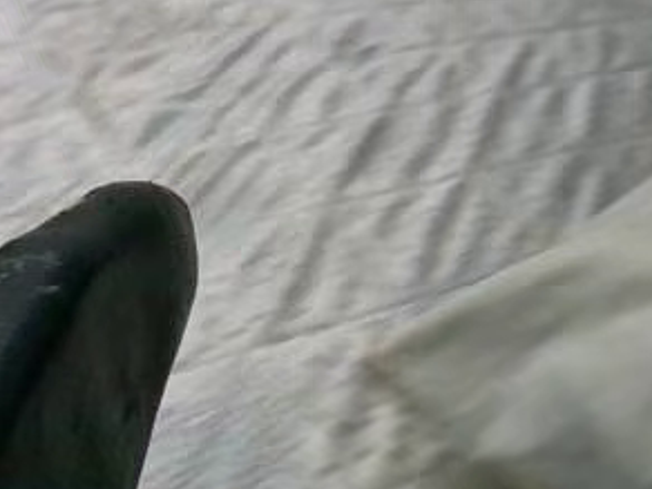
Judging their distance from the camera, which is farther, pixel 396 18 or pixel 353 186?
pixel 396 18

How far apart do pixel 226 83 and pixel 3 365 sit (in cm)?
61.8

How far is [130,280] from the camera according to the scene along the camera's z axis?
8.5 centimetres

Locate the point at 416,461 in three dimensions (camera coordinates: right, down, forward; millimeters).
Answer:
(38, 89, 379)

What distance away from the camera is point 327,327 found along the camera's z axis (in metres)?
0.448

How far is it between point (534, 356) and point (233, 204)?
259mm

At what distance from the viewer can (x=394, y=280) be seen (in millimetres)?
479

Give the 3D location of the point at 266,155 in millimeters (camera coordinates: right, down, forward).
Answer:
(-37, -58, 587)

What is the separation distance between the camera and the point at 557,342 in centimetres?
31.8

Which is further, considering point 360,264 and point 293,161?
point 293,161

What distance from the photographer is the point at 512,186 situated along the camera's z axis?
22.03 inches

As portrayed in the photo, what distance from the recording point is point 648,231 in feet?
1.039

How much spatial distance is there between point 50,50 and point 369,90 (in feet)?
0.830

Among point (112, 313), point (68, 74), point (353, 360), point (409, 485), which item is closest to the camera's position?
point (112, 313)

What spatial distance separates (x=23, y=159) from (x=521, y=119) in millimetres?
331

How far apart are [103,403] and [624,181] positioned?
531 millimetres

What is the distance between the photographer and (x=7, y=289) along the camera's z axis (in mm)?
74

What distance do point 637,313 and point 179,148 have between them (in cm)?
36.2

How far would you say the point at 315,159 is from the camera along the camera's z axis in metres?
0.582

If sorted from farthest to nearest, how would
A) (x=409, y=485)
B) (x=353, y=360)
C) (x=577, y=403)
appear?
(x=353, y=360) → (x=409, y=485) → (x=577, y=403)

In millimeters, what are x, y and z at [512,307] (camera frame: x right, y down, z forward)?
(68, 23, 328)

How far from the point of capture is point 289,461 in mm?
380

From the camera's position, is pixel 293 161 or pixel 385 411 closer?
pixel 385 411
